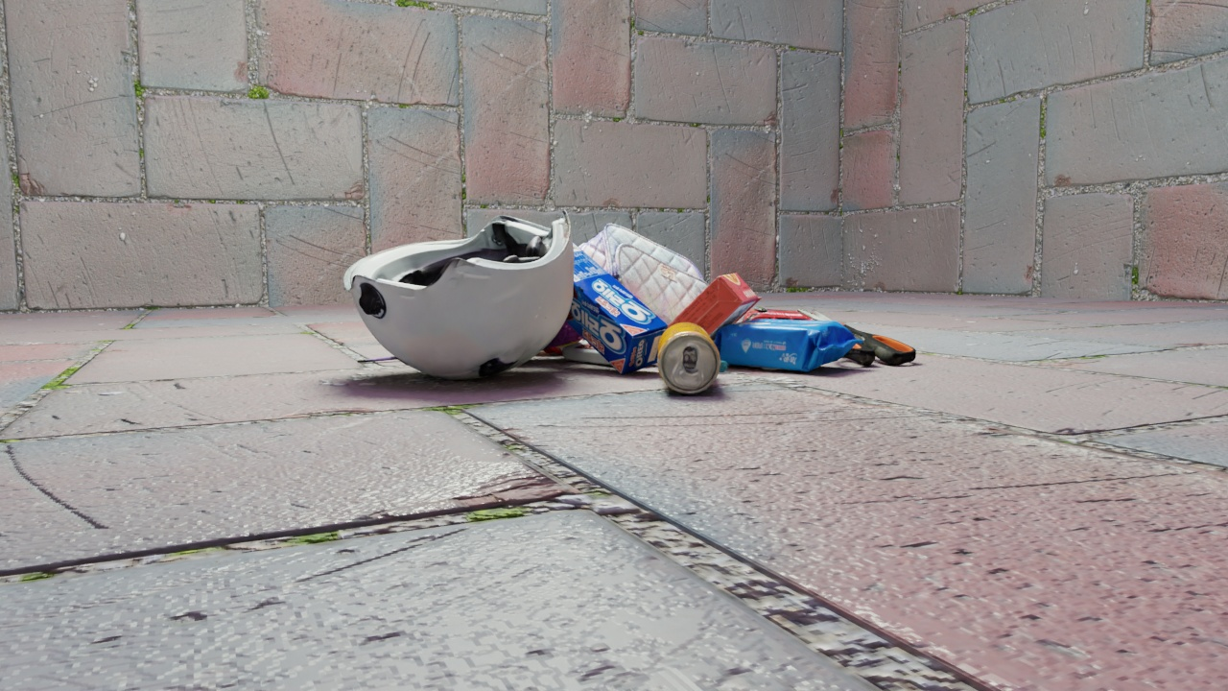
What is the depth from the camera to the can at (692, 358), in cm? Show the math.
Edge pixels: (688, 322), (688, 395)
True size parallel to the image plane ≈ 7.2 cm
Apparent size = 395 − 322 = 73 px
Focal length ≈ 880 px
Depth = focal length × true size / apparent size = 880 × 7.2 / 73 = 86.8 cm
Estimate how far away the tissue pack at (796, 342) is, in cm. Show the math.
Edge pixels: (714, 337), (862, 341)
True size parallel to the image plane ≈ 16.8 cm
Apparent size = √((862 − 714)² + (341 − 337)²) = 148 px
Depth = focal length × true size / apparent size = 880 × 16.8 / 148 = 99.9 cm
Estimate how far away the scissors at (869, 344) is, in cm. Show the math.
Edge pixels: (800, 311), (915, 353)
True size parallel to the image plane ≈ 15.4 cm
Apparent size = √((915 − 800)² + (353 − 311)²) = 122 px
Depth = focal length × true size / apparent size = 880 × 15.4 / 122 = 111.1 cm
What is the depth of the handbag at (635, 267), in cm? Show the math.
Edge pixels: (603, 228), (692, 302)
True size parallel to the image plane ≈ 14.9 cm
Apparent size = √((692 − 603)² + (302 − 228)²) = 116 px
Depth = focal length × true size / apparent size = 880 × 14.9 / 116 = 113.0 cm
